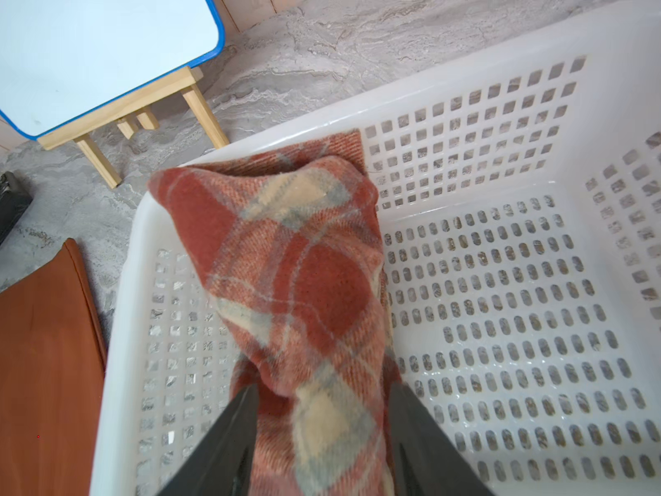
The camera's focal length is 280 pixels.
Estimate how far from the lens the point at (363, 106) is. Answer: 17.1 cm
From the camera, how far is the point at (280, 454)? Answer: 13.5 cm
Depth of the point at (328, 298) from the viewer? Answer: 14.4 cm
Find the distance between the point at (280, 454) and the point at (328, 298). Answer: 7.3 cm
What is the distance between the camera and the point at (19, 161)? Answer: 51.4 cm
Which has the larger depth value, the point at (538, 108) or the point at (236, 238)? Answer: the point at (538, 108)
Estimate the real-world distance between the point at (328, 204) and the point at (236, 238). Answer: 5.4 cm
